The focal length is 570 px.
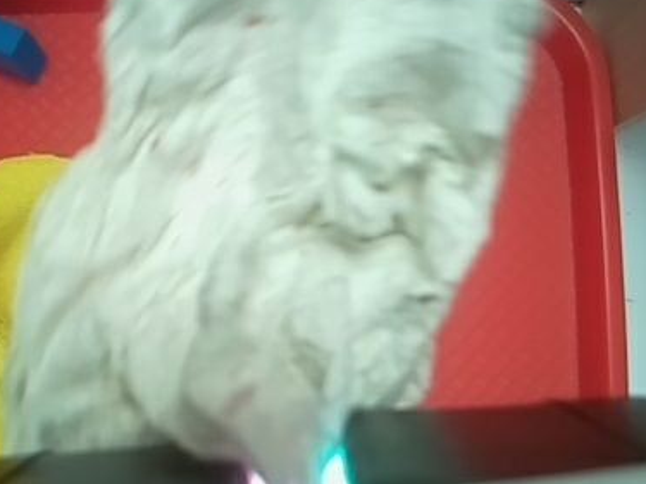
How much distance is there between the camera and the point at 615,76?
0.287 m

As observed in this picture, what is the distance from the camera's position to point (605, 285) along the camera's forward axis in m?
0.274

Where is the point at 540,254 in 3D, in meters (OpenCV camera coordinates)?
(0.108, 0.006, 0.285)

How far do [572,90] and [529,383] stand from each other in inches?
5.94

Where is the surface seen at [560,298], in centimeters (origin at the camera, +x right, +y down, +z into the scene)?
(11.9, 2.8, 28.4)

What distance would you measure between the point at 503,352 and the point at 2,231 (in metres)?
0.241

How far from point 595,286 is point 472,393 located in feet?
0.260

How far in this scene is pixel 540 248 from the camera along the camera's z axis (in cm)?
28.6

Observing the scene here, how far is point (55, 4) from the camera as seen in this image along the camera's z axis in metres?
0.280

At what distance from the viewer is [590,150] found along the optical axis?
0.940 feet

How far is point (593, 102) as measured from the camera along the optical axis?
289 millimetres

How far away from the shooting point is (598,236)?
0.914 feet

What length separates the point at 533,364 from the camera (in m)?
0.278

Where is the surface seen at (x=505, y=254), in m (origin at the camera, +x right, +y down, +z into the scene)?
(0.090, 0.006, 0.283)

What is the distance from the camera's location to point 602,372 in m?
0.269

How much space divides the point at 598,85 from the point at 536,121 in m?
0.035

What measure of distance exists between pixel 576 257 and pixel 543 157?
0.053 meters
